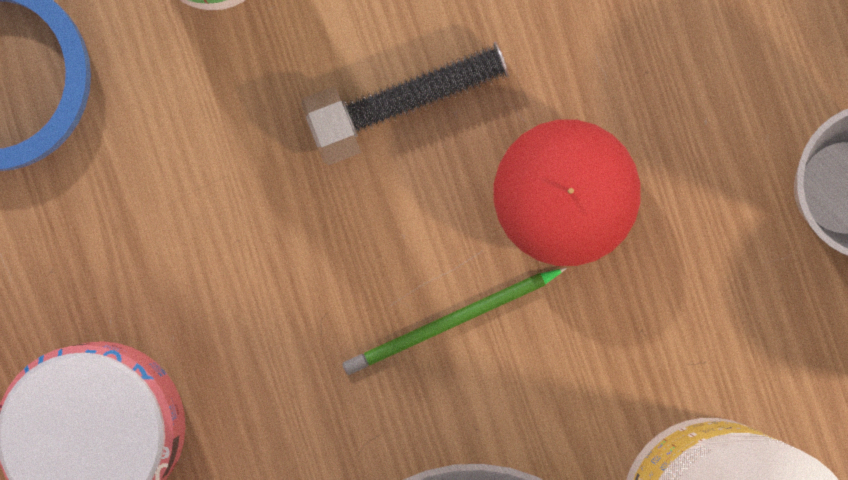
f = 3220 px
Operator: Report the point-to-point distance between the pen at x=449, y=321 and the bolt at x=346, y=119. Use centimetres. Leave out the unit.
Robot: 12
Operator: Camera distance of the bolt at x=346, y=119 in centimetres? Leave out the unit.
Robot: 159
Operator: Looking at this photo, what's the depth of pixel x=702, y=438 in centimetres? Leave out the unit.
Robot: 148
Operator: What's the straight distance from pixel x=334, y=438 over to pixel x=75, y=317 in centimetres? Leave out the unit.
Robot: 14
Operator: what depth is the pen at x=449, y=321 at
Use centimetres. Leave out the unit.
Robot: 161
Operator: distance from camera to pixel x=334, y=438 in centimetres? Leave out the unit.
Robot: 162
